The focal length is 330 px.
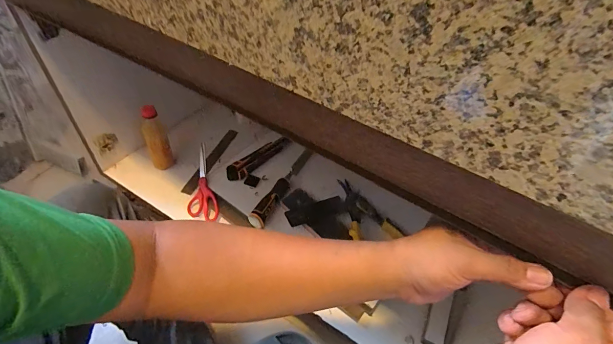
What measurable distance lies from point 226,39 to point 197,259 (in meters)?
0.20

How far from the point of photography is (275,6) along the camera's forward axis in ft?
0.78

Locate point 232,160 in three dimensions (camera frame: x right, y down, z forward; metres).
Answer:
(-0.187, -0.030, 0.847)

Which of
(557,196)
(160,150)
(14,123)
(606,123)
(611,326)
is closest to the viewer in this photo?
(606,123)

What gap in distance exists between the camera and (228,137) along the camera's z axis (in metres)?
0.98

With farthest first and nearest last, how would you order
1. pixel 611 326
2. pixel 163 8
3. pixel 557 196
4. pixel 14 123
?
pixel 14 123
pixel 163 8
pixel 611 326
pixel 557 196

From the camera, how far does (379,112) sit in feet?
0.79

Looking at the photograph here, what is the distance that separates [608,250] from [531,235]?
47 mm

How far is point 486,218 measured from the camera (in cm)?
29.0

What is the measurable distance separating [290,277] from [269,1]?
9.07 inches

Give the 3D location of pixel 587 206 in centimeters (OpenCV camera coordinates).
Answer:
(16.7, 2.0, 19.9)

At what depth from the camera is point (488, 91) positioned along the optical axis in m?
0.19

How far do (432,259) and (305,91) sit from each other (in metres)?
0.18

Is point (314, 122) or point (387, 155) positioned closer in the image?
point (387, 155)

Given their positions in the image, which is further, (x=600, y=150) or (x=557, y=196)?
(x=557, y=196)

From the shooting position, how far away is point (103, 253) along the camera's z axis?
26.2cm

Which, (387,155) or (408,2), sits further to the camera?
(387,155)

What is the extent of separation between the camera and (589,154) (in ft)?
0.59

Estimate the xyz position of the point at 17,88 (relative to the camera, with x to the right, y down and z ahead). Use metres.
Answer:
(-0.628, -0.181, 0.729)

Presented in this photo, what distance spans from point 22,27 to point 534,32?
763 mm

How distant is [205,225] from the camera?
1.101 feet

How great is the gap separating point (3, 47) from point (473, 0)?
33.24 inches

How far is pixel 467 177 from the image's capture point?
0.928ft
